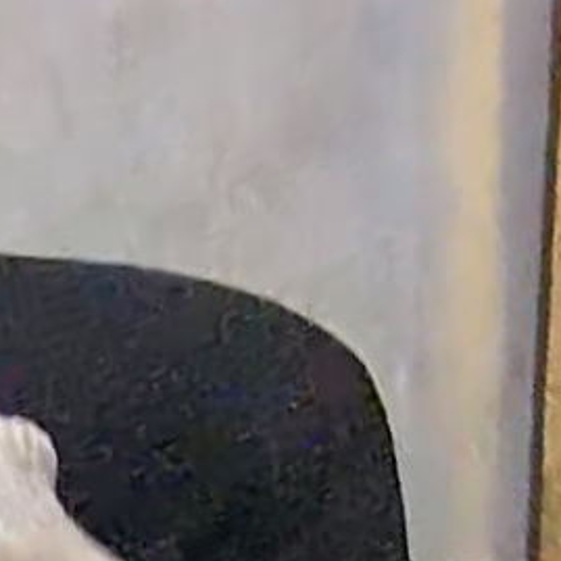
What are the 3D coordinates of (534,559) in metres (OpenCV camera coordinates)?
(0.261, 0.285, 1.354)

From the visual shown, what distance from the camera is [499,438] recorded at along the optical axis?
136.4 centimetres

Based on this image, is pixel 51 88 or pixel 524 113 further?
pixel 524 113

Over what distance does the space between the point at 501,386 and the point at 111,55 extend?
56.0 centimetres

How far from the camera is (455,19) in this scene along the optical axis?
1.34 m

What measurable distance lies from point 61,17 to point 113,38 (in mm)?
45

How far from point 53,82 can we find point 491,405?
57.7 cm

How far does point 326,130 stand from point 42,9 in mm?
297

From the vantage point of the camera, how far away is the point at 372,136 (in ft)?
4.08

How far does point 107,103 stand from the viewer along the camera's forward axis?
3.589 ft

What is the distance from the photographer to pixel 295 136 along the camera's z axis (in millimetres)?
1205

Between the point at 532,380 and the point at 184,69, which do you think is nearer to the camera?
the point at 184,69

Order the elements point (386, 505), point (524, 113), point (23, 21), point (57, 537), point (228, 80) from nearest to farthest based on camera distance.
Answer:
point (57, 537), point (386, 505), point (23, 21), point (228, 80), point (524, 113)

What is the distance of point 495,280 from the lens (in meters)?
1.35

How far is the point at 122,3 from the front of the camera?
3.440 ft

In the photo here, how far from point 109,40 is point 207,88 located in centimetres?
12.7

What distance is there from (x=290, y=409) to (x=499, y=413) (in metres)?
1.02

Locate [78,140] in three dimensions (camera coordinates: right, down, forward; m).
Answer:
(-0.170, -0.118, 1.101)

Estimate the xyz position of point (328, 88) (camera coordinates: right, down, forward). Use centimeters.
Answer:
(4.5, -18.2, 122.6)

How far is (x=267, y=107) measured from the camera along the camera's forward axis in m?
1.19

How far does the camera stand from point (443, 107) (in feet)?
4.47

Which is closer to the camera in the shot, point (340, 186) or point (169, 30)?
point (169, 30)

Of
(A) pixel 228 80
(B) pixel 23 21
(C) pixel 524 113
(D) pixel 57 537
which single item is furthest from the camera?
(C) pixel 524 113
